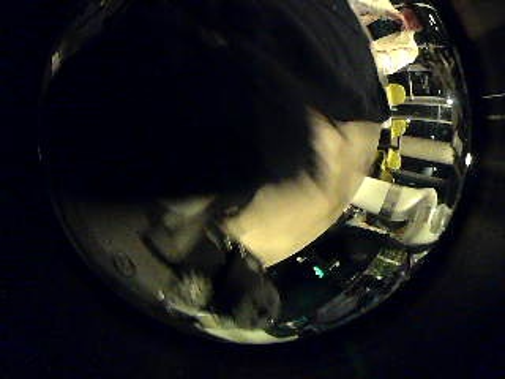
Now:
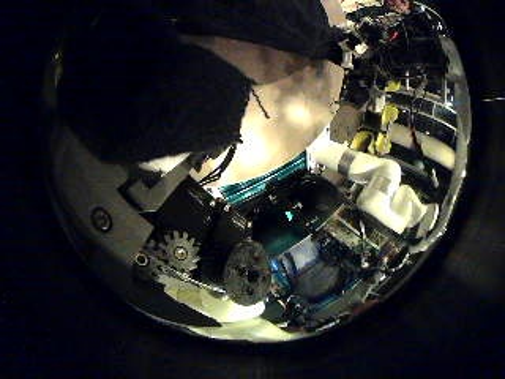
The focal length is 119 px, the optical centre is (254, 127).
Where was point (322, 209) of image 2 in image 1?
[360, 258]
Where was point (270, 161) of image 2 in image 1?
[315, 237]
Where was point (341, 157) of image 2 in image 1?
[384, 199]
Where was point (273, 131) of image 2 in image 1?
[327, 198]
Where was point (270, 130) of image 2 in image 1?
[324, 198]
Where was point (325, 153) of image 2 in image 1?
[366, 197]
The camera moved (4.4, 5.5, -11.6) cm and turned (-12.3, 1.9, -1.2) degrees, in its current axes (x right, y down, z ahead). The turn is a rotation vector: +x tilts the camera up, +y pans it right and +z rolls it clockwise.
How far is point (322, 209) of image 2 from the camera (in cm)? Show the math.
Match in image 1: (360, 258)
Lens distortion: too large to triangulate
Estimated depth ≈ 29.3 cm
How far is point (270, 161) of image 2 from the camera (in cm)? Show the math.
Match in image 1: (315, 237)
Lens distortion: too large to triangulate
Estimated depth ≈ 27.5 cm
